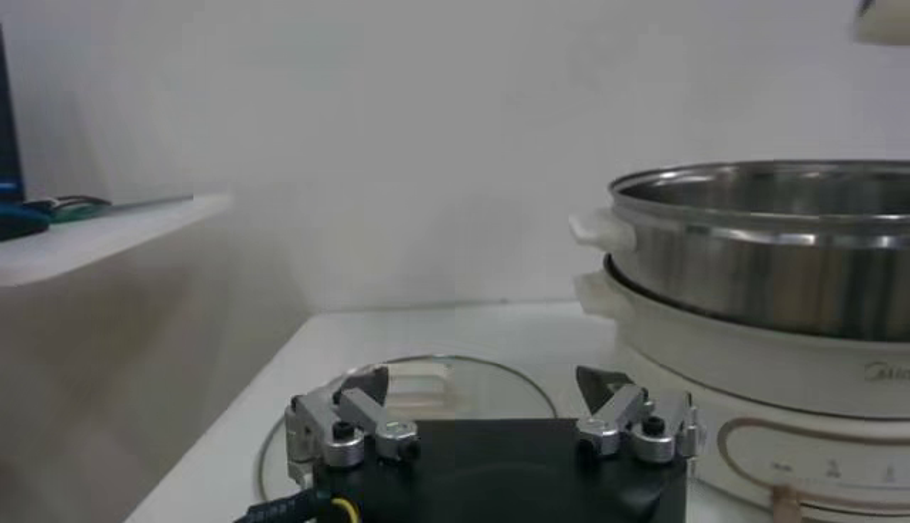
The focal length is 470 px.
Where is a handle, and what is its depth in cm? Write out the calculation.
Location: (602, 230)
Endpoints: (572, 230), (633, 230)
Size in the image = 633 − 572 = 61 px
Real size ≈ 4.8 cm
Distance = focal length × real size / size in the image = 470 × 4.8 / 61 = 37.0 cm
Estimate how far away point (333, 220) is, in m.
0.713
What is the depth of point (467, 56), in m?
0.637
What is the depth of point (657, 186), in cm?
45.5
